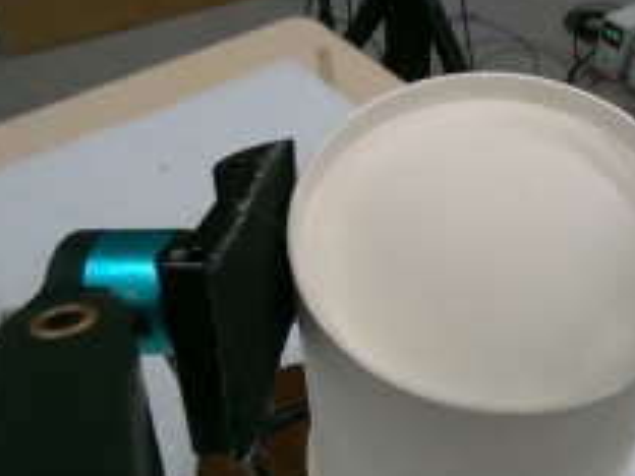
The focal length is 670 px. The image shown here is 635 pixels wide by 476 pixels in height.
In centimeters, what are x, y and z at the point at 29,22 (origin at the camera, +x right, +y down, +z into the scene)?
(-71.4, -54.5, 180.6)

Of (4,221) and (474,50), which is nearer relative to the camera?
(4,221)

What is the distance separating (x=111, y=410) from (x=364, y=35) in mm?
1466

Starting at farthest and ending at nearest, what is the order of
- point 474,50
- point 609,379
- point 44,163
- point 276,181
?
point 474,50
point 44,163
point 276,181
point 609,379

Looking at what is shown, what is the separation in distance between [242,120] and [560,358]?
1.600 ft

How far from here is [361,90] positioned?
1.959 feet

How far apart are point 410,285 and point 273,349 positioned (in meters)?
0.022

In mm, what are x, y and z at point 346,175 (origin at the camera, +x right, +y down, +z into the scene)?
(5, -9, 100)

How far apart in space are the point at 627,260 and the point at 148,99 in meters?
0.567

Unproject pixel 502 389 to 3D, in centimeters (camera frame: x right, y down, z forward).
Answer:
(2.2, 1.8, 7.7)

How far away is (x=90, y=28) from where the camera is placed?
1877mm

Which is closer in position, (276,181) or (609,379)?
(609,379)

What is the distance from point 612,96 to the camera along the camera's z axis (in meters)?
1.613

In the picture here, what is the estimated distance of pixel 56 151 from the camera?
53.6cm

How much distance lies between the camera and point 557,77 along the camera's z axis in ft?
5.613

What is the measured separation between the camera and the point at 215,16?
6.433ft

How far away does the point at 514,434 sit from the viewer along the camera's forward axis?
78 mm

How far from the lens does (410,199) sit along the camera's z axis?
9.5cm

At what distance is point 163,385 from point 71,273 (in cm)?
30.9

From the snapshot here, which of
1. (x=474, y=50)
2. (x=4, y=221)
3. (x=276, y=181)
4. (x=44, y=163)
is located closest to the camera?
(x=276, y=181)

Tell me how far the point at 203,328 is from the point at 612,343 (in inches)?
1.94

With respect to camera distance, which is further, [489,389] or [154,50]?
[154,50]

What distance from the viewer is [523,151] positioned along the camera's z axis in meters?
0.098
